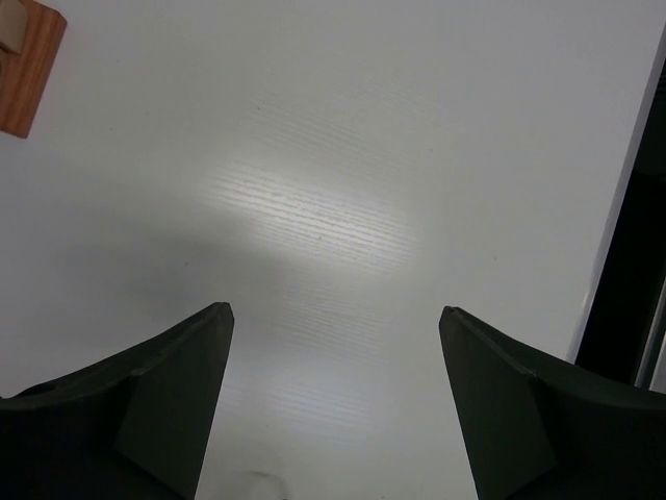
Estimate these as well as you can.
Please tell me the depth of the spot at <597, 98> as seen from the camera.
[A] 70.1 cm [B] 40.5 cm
B
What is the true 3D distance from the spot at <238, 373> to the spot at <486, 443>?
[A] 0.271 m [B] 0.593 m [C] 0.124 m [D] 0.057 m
A
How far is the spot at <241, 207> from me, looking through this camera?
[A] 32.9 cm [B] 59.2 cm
A
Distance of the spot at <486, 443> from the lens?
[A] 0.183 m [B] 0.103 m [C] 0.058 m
B
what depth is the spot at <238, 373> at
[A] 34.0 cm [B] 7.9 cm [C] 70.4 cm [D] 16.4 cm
A
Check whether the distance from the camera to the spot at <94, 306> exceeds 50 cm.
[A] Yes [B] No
B
